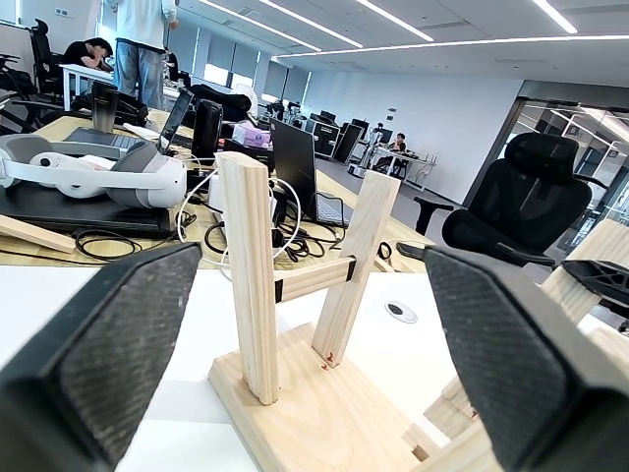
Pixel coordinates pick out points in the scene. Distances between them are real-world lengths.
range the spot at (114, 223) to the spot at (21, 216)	11.6 centimeters
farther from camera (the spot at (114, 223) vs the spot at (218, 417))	the spot at (114, 223)
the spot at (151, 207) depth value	54.0 centimeters
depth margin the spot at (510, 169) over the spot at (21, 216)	101.7 centimeters
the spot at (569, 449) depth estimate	4.8 centimeters
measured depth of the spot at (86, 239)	45.6 centimeters
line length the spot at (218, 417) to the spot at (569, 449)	28.3 centimeters
